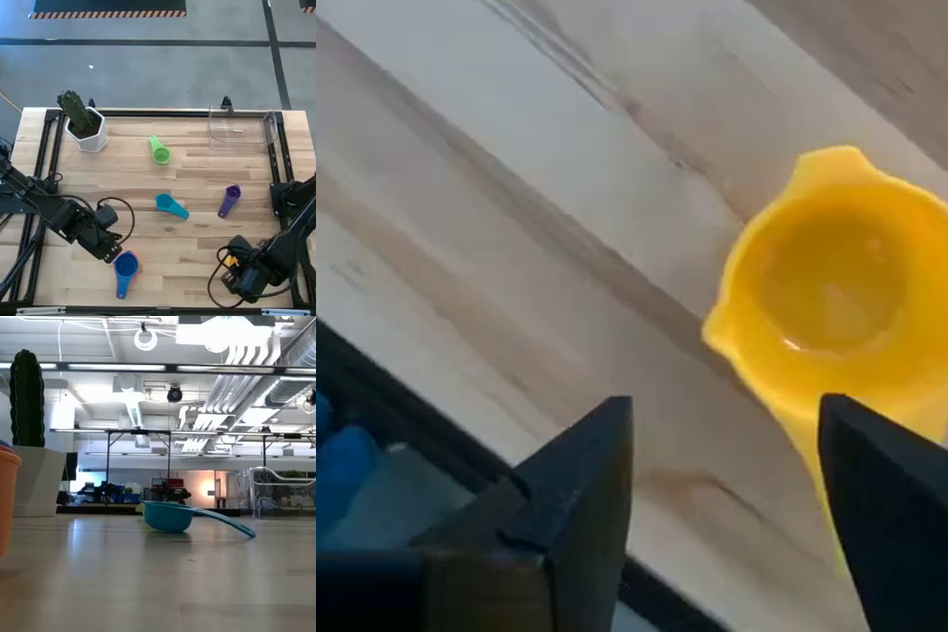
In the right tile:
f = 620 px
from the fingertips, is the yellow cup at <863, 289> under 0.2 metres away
Yes

